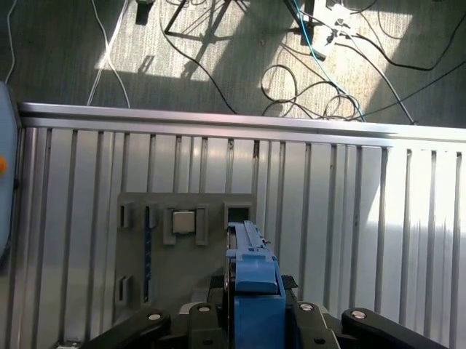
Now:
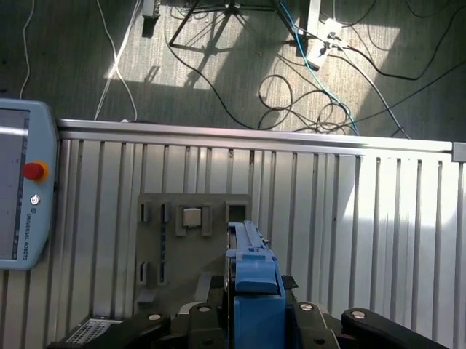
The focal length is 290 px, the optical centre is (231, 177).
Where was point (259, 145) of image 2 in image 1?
[265, 135]
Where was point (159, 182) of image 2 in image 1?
[144, 180]
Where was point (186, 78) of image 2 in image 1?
[182, 68]
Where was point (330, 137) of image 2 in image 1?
[351, 124]
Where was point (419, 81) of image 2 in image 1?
[433, 72]
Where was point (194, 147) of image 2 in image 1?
[187, 136]
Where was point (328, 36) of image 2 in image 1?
[336, 23]
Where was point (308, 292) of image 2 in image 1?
hidden
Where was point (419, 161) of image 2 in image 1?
[459, 153]
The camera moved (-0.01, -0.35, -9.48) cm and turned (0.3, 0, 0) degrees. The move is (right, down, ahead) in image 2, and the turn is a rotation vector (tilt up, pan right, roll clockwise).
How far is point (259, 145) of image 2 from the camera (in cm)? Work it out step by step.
Same point in image 1: (265, 135)
Lens distortion: small
With the camera's turn undone = (265, 135) rotated by (-0.3, 0, 0) degrees = (265, 137)
Parallax in y = 137 - 145 = -8 px, too small to triangulate
Depth by eye ≈ 54.1 cm
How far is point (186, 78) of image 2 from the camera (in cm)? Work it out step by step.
Same point in image 1: (182, 68)
Lens distortion: small
With the camera's turn undone = (182, 68) rotated by (-0.3, 0, 0) degrees = (182, 70)
Parallax in y = 70 - 78 = -8 px, too small to triangulate
Depth by eye ≈ 139.9 cm
